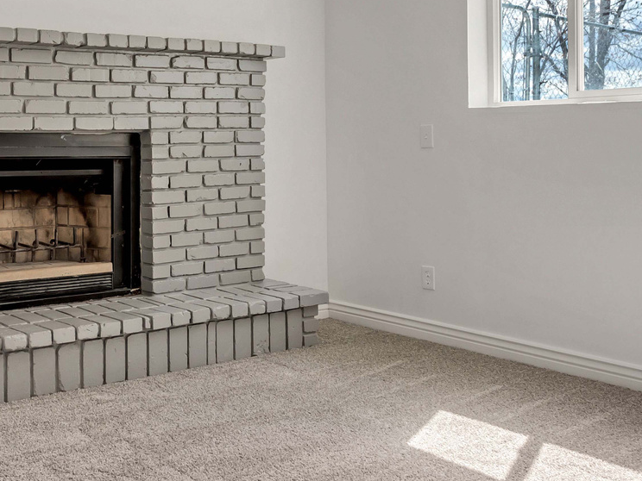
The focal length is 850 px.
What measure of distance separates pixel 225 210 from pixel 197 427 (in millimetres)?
1576

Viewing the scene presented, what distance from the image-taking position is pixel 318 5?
5068 mm

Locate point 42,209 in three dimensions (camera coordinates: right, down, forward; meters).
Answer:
(-1.37, -0.15, 4.04)

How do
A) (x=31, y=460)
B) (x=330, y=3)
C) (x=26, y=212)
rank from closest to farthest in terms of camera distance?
(x=31, y=460) < (x=26, y=212) < (x=330, y=3)

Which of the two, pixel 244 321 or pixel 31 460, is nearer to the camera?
pixel 31 460

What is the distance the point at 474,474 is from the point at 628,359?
4.68 ft

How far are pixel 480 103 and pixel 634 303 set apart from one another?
1195mm

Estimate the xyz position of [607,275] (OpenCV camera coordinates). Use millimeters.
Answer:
(1185, 129, 4081)

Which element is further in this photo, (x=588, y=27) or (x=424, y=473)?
(x=588, y=27)

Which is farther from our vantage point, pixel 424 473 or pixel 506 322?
pixel 506 322

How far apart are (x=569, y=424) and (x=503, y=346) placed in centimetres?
100

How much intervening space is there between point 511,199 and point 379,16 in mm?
1268

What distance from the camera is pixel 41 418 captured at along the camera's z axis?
3163 mm

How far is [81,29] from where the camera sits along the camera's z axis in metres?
3.96

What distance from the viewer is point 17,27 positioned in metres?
3.64

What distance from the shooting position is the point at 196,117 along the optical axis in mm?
4342

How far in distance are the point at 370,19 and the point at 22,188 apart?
2188 millimetres

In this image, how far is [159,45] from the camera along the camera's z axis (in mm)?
4049

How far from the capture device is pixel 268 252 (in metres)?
4.92

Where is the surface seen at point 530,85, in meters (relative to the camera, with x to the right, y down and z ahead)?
(0.99, -0.78, 4.45)

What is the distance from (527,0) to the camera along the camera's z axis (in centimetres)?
444

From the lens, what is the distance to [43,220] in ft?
13.3

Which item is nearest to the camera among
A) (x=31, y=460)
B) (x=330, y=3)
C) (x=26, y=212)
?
(x=31, y=460)
